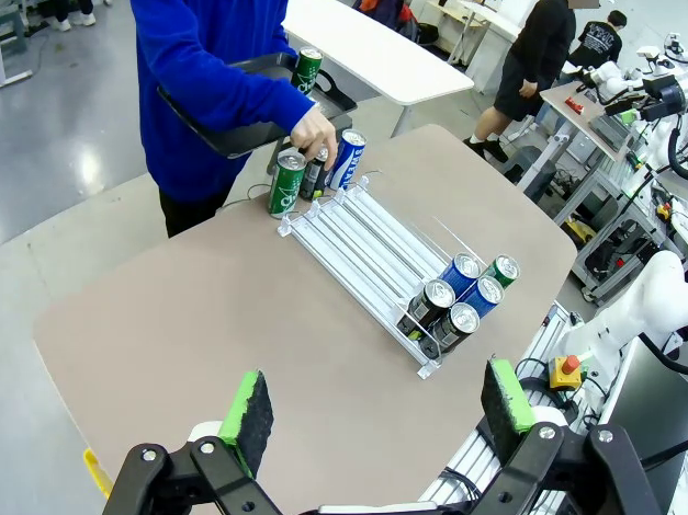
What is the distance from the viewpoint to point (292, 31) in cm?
135.8

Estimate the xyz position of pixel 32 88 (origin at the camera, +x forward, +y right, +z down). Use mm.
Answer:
(2024, -2230, -1224)

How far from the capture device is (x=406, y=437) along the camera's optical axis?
1.889ft

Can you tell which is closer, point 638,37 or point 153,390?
point 153,390

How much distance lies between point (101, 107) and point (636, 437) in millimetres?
3027

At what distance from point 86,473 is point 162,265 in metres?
1.03

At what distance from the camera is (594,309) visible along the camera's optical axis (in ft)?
7.46

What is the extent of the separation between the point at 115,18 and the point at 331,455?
4111mm

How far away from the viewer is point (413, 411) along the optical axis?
605 millimetres

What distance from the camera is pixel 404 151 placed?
1022 mm

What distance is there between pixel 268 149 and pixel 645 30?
3.77 metres

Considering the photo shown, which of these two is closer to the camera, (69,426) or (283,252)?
(283,252)

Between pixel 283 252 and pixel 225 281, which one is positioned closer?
pixel 225 281

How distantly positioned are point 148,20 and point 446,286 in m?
0.69

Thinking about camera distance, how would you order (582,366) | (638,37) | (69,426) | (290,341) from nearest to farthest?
1. (290,341)
2. (582,366)
3. (69,426)
4. (638,37)

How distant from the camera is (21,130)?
70.07 inches

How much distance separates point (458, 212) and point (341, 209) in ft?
1.01

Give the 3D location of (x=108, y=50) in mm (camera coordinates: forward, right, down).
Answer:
(2489, -1891, -1666)

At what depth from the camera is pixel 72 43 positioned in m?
2.46

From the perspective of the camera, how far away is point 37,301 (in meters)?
1.30

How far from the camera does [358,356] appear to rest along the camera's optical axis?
0.64 meters

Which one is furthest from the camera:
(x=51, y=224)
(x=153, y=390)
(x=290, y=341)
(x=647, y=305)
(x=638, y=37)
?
(x=638, y=37)

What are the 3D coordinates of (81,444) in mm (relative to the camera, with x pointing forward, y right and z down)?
(1081, -932, 658)
